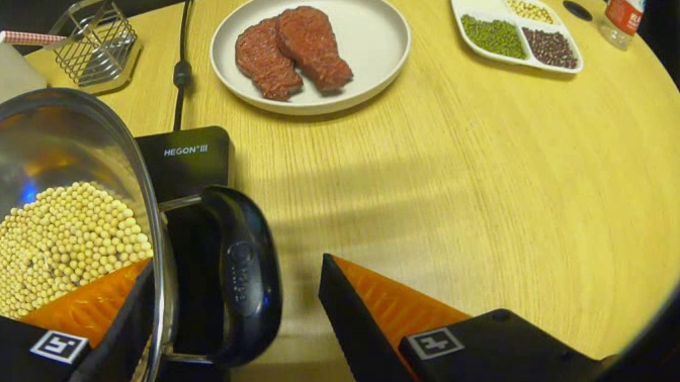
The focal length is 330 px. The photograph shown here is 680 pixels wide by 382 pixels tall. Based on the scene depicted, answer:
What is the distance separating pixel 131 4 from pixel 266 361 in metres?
0.56

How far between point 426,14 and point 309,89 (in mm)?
199

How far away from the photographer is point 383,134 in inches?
10.58

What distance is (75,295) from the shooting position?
89 millimetres

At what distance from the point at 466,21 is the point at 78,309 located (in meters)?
0.42

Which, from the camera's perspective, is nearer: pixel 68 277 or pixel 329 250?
pixel 68 277

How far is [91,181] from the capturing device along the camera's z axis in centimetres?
17.2

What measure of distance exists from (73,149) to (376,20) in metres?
0.33

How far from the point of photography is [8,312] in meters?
0.12

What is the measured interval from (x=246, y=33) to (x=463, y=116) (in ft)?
0.78

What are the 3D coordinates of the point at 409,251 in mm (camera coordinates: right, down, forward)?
(52, 50, 229)

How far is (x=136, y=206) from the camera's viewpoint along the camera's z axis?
0.537 feet

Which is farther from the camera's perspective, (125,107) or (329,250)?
(125,107)

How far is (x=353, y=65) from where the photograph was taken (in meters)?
0.30

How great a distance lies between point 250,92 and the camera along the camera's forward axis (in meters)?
0.28

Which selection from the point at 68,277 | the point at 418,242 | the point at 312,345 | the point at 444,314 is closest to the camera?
the point at 444,314

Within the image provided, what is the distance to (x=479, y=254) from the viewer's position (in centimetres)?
22.3

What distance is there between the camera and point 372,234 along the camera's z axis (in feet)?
0.77

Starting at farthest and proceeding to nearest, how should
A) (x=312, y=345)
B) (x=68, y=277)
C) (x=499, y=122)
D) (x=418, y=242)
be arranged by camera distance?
(x=499, y=122) > (x=418, y=242) > (x=312, y=345) > (x=68, y=277)

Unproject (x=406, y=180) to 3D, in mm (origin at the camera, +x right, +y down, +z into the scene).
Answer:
(52, -8, 251)

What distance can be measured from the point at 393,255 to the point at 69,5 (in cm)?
61.0

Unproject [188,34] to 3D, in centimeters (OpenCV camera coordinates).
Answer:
(-18.5, -22.6, 33.4)
